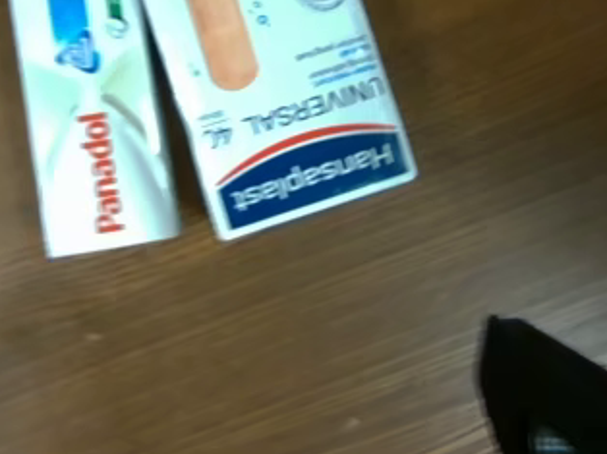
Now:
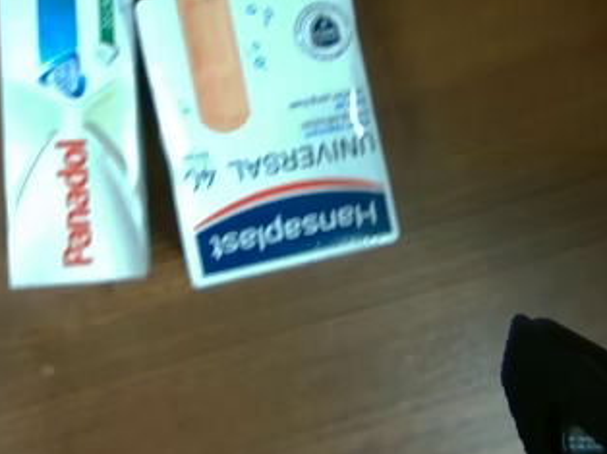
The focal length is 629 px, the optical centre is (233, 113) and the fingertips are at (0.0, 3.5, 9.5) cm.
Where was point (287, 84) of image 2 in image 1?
[291, 37]
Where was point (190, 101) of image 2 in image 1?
[199, 63]
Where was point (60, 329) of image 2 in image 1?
[101, 295]
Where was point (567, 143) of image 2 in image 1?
[578, 72]
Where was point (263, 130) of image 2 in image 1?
[272, 84]
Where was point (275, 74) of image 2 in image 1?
[278, 29]
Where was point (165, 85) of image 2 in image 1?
[174, 51]
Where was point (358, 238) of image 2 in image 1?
[376, 181]
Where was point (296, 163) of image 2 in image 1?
[308, 112]
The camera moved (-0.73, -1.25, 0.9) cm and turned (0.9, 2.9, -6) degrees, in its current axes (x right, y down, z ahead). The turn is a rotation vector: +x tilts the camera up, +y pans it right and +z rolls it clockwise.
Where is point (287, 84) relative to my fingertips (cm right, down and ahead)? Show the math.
Same point in image 1: (291, 37)
Lens distortion: small
Without the rotation = (291, 37) rotated by (-0.9, -2.9, 6) degrees = (266, 52)
Disparity in y = 52 − 84 = -32 px
Pixels from centre = 52 − 113 = -61 px
Depth = (focal length × move down − pixels from centre × move ahead) ÷ disparity = (629 × (-1.25) − (-61) × 0.9) ÷ (-32) = (-786.25 − (-54.9)) ÷ (-32) = -731.35 ÷ (-32) = 22.9 cm
Right of the camera = (x − centre x) × depth ÷ focal length = (287 − 233) × 22.9 ÷ 629 = 2.0 cm
Down from the camera = (y − centre y) × depth ÷ focal length = (84 − 113) × 22.9 ÷ 629 = -1.1 cm
Offset = (right, down, depth) − fingertips = (2.0, -1.1, 22.9) − (0.0, 3.5, 9.5) = (2.0, -4.6, 13.4) cm
Would closing now pinch that exact spot? no
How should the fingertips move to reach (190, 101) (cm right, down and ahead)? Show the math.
Same point in image 1: (199, 63)
Lens distortion: small
Without the rotation = (199, 63) rotated by (-0.9, -2.9, 6) degrees = (172, 68)
Disparity in y = 68 − 101 = -33 px
Pixels from centre = 68 − 113 = -45 px
Depth = (focal length × move down − pixels from centre × move ahead) ÷ disparity = (629 × (-1.25) − (-45) × 0.9) ÷ (-33) = (-786.25 − (-40.5)) ÷ (-33) = -745.75 ÷ (-33) = 22.6 cm
Right of the camera = (x − centre x) × depth ÷ focal length = (190 − 233) × 22.6 ÷ 629 = -1.5 cm
Down from the camera = (y − centre y) × depth ÷ focal length = (101 − 113) × 22.6 ÷ 629 = -0.4 cm
Offset = (right, down, depth) − fingertips = (-1.5, -0.4, 22.6) − (0.0, 3.5, 9.5) = (-1.5, -3.9, 13.1) cm
Would closing now pinch that exact spot? no
